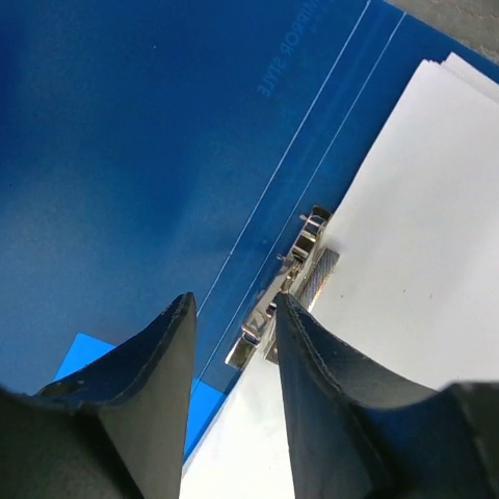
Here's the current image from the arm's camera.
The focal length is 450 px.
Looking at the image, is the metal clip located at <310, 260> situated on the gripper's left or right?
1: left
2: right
2
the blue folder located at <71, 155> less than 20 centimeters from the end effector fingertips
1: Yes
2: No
1
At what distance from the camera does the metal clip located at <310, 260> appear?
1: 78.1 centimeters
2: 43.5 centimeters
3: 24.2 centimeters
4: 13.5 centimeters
3
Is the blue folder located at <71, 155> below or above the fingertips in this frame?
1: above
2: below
1
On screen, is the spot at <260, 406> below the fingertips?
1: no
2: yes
2
